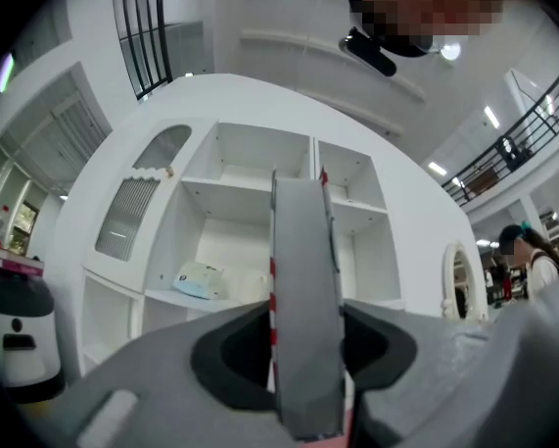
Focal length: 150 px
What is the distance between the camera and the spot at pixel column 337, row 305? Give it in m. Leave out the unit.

0.081

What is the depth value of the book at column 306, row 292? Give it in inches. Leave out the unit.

3.3

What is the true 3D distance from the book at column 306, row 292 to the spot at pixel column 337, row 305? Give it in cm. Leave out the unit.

2.1

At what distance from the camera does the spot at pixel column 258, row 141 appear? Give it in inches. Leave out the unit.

23.2

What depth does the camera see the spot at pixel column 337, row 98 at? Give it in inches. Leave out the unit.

108.2

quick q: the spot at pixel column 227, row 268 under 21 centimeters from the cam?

nope

